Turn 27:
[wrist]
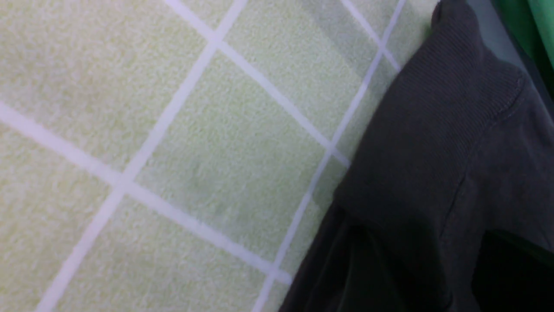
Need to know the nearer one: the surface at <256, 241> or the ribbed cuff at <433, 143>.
The surface at <256, 241>.

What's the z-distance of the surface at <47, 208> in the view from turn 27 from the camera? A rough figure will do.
About 7 cm.

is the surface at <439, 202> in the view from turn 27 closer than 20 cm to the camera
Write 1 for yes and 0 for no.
1

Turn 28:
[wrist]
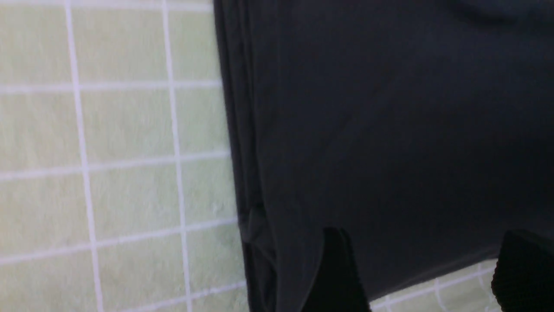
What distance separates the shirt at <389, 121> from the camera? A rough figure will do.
About 27 cm.

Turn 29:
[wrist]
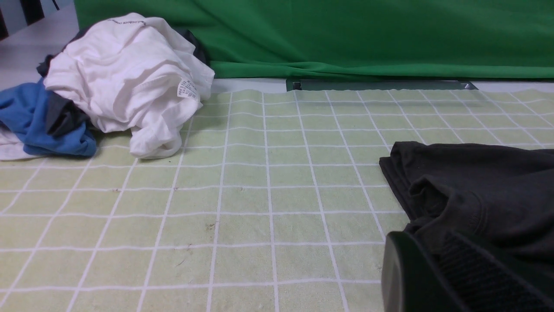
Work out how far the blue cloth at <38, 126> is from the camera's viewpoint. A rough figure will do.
About 40 cm.

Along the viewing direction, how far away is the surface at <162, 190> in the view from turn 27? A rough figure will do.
About 8 cm.

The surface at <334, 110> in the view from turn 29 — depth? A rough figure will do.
About 54 cm.

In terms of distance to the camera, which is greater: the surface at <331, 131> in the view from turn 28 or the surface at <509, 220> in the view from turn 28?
The surface at <509, 220> in the view from turn 28.

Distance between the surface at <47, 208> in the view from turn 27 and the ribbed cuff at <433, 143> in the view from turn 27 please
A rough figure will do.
About 11 cm.

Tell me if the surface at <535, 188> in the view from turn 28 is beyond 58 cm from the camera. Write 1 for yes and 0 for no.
0

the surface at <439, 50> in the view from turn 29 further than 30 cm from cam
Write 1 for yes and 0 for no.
1

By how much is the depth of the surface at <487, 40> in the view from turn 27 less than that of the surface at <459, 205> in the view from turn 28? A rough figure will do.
14 cm.

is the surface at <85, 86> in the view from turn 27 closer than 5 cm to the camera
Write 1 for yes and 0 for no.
0

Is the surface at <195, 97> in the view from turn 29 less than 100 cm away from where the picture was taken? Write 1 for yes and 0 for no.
1

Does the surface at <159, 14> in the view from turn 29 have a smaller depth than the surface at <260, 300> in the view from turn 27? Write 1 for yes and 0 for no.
0

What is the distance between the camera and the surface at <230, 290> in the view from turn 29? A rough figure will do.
About 28 cm.

